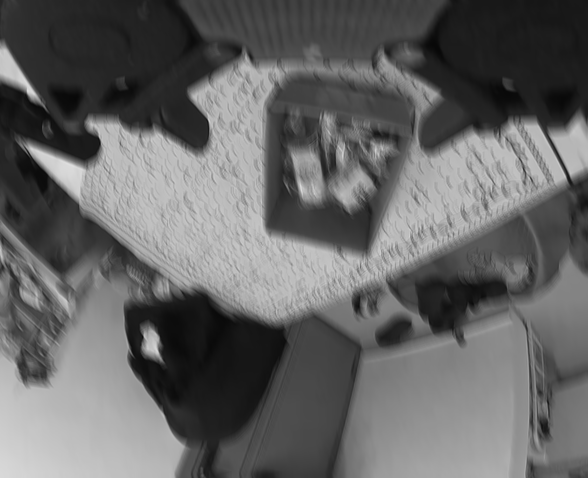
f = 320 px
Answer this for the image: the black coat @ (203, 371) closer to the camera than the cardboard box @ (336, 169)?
no
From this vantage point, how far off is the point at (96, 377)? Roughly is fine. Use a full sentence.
The camera sees the point at (96, 377) at a depth of 91 cm.
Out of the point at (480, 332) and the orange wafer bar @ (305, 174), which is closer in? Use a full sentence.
Of the point at (480, 332) and the orange wafer bar @ (305, 174), the one in front from the camera's view is the orange wafer bar @ (305, 174).
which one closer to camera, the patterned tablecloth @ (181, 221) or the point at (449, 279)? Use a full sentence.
Of the patterned tablecloth @ (181, 221) and the point at (449, 279), the shallower in depth is the patterned tablecloth @ (181, 221).
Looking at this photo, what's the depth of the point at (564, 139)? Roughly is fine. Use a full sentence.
The camera is separated from the point at (564, 139) by 29 cm.
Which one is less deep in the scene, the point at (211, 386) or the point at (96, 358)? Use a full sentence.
For the point at (211, 386) versus the point at (96, 358), closer to the camera is the point at (211, 386).
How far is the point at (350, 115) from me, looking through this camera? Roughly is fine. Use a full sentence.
The depth of the point at (350, 115) is 29 cm.
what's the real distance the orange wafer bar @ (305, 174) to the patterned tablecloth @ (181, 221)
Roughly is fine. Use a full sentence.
Measured point to point, the orange wafer bar @ (305, 174) and the patterned tablecloth @ (181, 221) are 34 cm apart.
